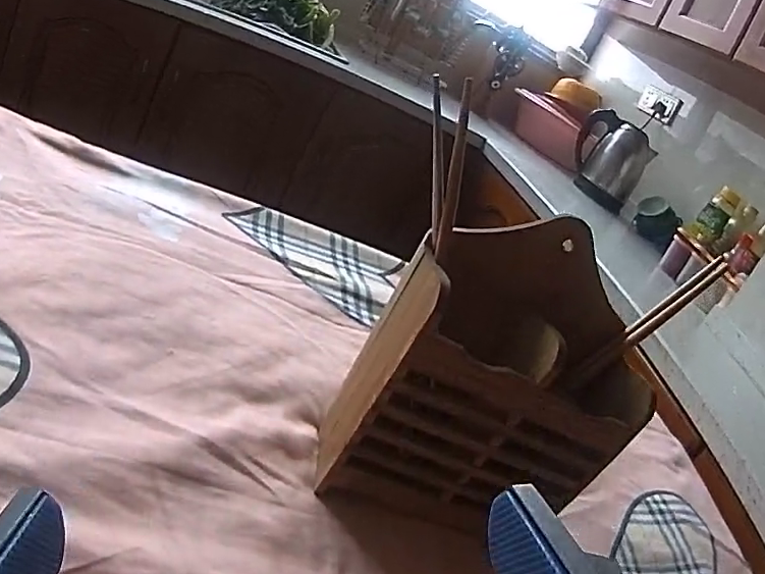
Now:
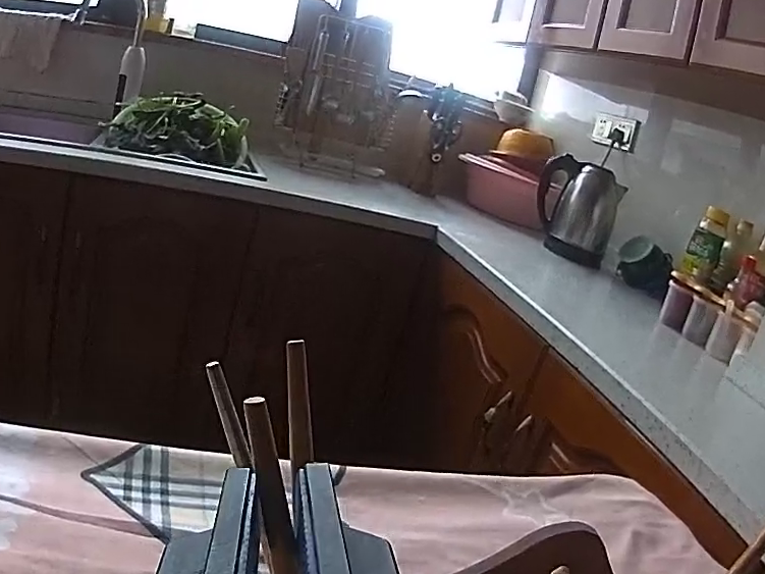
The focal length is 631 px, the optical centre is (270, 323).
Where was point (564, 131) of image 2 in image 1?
[614, 92]
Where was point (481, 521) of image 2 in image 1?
hidden
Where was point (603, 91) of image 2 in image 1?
[656, 67]
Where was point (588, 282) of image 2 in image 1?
[606, 222]
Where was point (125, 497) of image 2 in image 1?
[254, 235]
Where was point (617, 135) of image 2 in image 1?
[660, 107]
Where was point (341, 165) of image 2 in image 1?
[410, 71]
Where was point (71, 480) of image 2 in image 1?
[216, 216]
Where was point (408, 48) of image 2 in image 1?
out of view
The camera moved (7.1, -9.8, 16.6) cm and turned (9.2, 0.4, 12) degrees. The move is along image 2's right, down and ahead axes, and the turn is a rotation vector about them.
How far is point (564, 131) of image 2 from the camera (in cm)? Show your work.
Match in image 1: (614, 92)
Lens distortion: too large to triangulate
Depth ≈ 168.1 cm
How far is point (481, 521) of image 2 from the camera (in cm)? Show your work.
Match in image 1: hidden, so can't triangulate
Depth ≈ 45.3 cm
